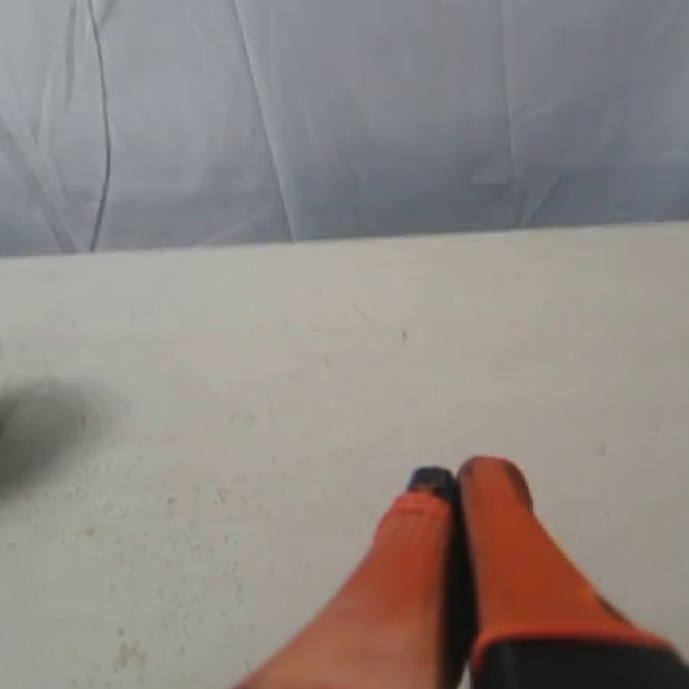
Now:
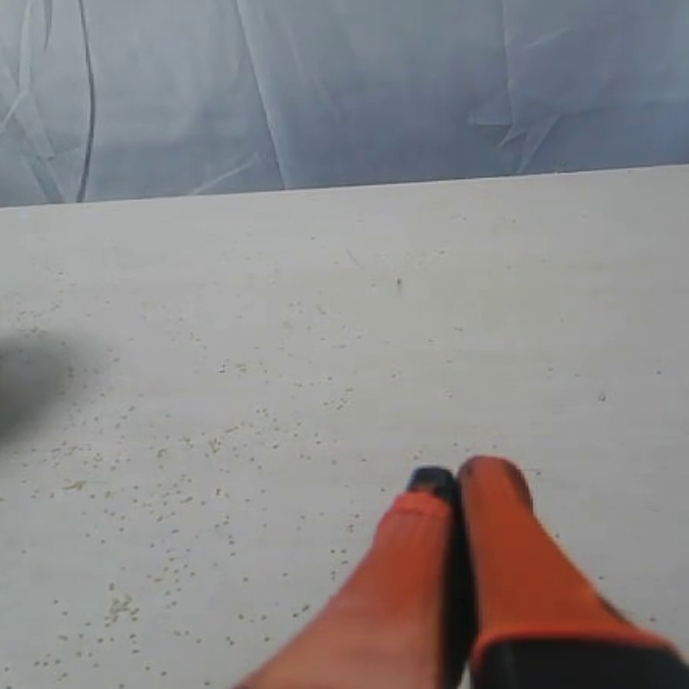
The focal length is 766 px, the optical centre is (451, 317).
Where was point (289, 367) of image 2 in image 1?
[297, 416]
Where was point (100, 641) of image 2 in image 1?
[109, 686]
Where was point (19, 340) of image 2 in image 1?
[32, 389]
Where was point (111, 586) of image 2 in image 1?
[120, 632]
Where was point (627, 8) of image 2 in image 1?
[625, 76]
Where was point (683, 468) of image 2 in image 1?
[685, 518]
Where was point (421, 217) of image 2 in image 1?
[427, 272]
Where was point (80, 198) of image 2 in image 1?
[92, 249]
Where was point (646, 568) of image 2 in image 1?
[649, 617]
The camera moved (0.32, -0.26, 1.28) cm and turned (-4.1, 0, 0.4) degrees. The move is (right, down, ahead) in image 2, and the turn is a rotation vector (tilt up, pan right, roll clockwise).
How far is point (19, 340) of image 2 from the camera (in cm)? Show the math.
Match in image 1: (32, 389)
Lens distortion: small
Without the rotation = (32, 389) rotated by (4.1, 0, -0.4) degrees = (34, 337)
Shift in x = 34 − 19 = 15 px
Pixels from centre = 34 − 451 = -417 px
Depth = (focal length × move right − pixels from centre × move ahead) / shift = (766 × 0.32 − (-417) × 1.28) / 15 = (245.12 − (-533.76)) / 15 = 778.88 / 15 = 51.9 cm
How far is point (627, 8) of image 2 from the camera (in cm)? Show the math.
Match in image 1: (625, 76)
Lens distortion: small
Without the rotation = (625, 76) rotated by (4.1, 0, -0.4) degrees = (628, 13)
Shift in y = 13 − 8 = 5 px, too small to triangulate
Estimated depth ≈ 70.8 cm
